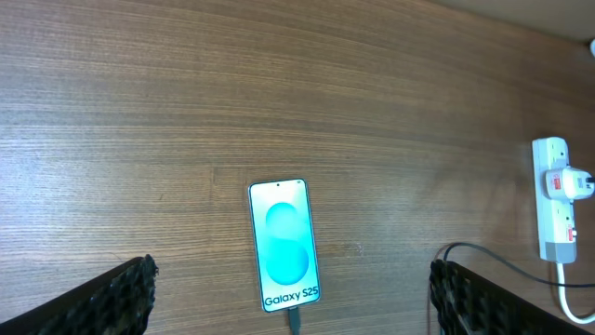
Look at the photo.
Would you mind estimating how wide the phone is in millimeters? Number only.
68
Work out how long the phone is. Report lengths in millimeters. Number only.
142
